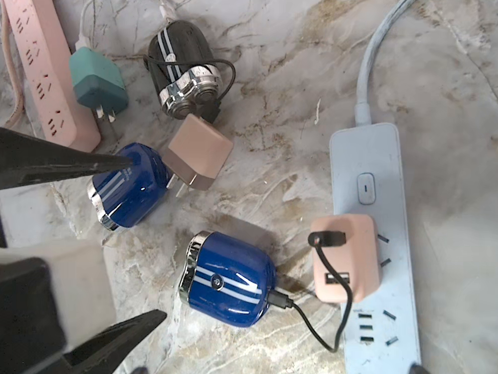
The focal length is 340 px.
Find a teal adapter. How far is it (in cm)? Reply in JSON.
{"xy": [96, 76], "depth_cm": 29.9}
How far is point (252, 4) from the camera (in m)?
0.29
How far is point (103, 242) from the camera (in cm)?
32.8
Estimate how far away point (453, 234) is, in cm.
21.6
